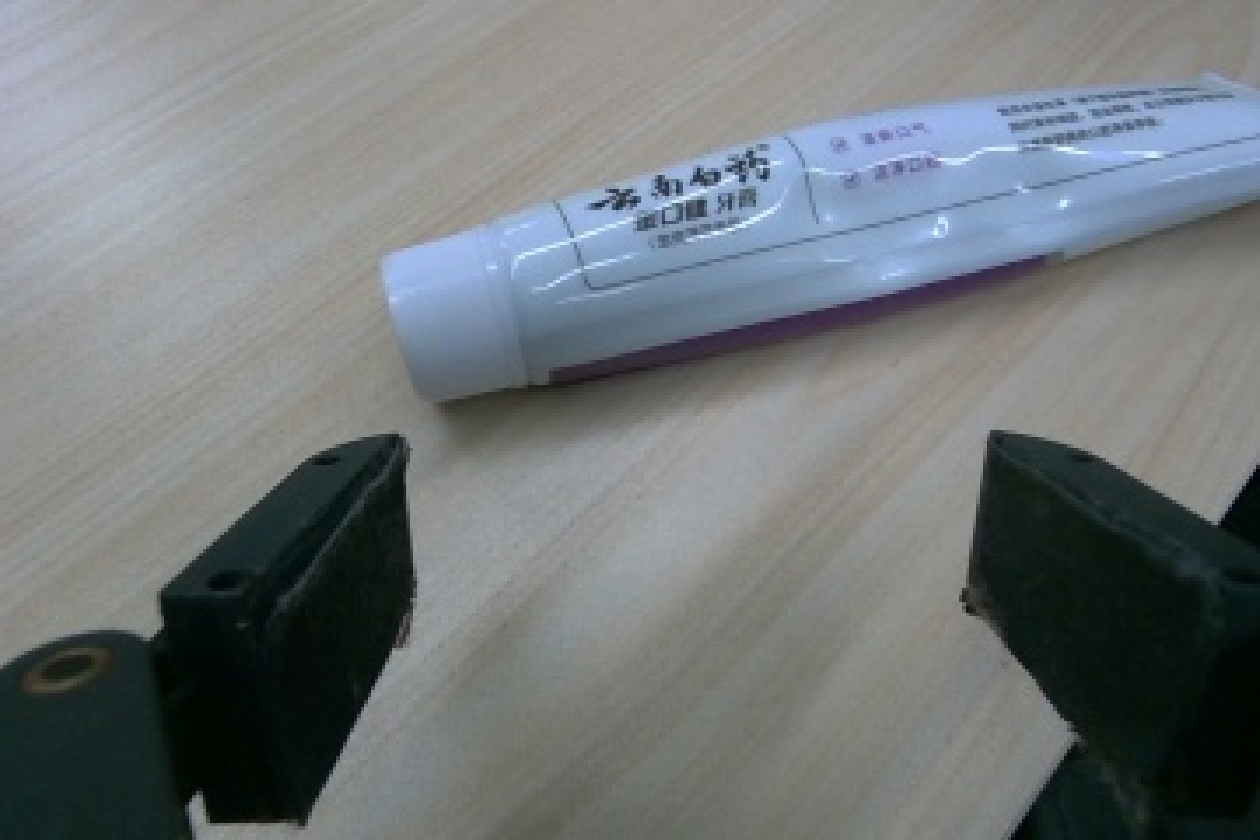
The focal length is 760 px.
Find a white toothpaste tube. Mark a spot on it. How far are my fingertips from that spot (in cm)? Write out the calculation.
Where the fingertips would meet: pixel (698, 470), depth ≈ 11.4 cm
White toothpaste tube: pixel (740, 250), depth ≈ 13.1 cm
Forward = object depth − fingertip depth = 13.1 − 11.4 = 1.7 cm
Right of the fingertips ≈ 0.9 cm
Down from the fingertips ≈ -3.7 cm
Total distance = √(forward² + right² + down²) = √(1.7² + 0.9² + (-3.7)²) = 4.2 cm
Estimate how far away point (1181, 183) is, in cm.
14.7
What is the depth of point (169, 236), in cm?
15.9
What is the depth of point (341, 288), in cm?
15.3
